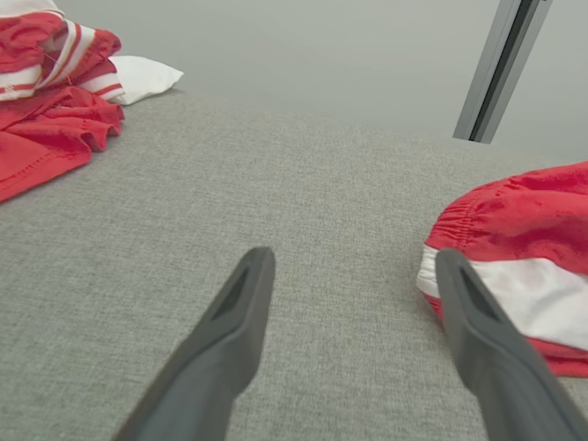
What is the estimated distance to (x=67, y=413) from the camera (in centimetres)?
15.8

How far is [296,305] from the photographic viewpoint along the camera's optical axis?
19.8 cm

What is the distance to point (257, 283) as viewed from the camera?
9.2 centimetres

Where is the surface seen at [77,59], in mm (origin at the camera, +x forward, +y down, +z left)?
(329, -113, 150)

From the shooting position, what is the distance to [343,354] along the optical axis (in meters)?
0.179

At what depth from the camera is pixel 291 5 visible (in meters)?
0.622

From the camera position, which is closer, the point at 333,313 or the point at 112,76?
the point at 333,313

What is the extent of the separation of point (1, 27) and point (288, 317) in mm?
275

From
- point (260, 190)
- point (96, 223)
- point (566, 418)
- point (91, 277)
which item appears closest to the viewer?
point (566, 418)

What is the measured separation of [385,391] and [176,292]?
10.1 cm

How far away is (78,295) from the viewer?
0.198 m

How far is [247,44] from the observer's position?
2.177 feet

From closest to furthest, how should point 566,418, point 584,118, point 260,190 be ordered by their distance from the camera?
point 566,418 → point 260,190 → point 584,118

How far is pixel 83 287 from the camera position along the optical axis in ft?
0.661

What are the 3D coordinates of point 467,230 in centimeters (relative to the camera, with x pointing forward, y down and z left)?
(17.7, 0.4, -7.5)

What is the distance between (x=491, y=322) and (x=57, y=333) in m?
0.169

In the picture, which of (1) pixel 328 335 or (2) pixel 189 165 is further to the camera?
(2) pixel 189 165

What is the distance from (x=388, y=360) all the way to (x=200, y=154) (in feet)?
0.635

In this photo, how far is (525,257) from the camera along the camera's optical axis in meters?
0.176

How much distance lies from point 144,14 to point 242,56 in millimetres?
145

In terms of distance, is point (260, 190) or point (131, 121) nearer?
point (260, 190)

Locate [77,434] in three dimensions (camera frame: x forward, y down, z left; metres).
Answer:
(0.152, 0.071, 0.071)
